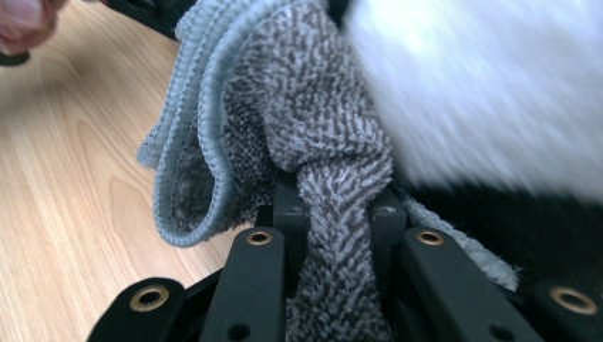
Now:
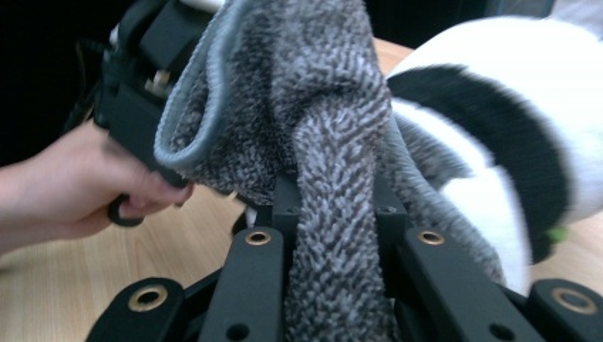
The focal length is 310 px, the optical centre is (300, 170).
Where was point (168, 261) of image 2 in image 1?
[99, 99]
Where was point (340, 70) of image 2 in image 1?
moved
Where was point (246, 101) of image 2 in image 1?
moved
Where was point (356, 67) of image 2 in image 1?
moved
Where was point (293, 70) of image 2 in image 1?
moved
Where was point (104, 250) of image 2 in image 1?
[21, 98]
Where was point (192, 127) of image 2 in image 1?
moved
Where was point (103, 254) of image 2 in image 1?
[20, 102]
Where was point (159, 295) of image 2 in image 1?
on the gripper
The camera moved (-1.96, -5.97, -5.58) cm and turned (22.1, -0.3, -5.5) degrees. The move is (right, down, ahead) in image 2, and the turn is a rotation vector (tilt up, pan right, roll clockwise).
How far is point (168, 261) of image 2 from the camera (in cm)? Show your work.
Same point in image 1: (99, 99)
Lens distortion: small
With the camera's turn undone = (99, 99) rotated by (-22.1, 0.3, 5.5) degrees = (108, 202)
Parallax in x = 108 - 168 = -60 px
Pixels from centre = 108 - 300 = -192 px
Depth = (focal length * move right - pixels from centre * move ahead) / parallax = (310 * (-1.96) - (-192) * (-5.58)) / (-60) = (-607.6 - 1071.36) / (-60) = -1678.96 / (-60) = 28.0 cm
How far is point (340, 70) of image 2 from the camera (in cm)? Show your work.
Same point in image 1: it moved, so can't triangulate
Estimated depth: about 7.5 cm
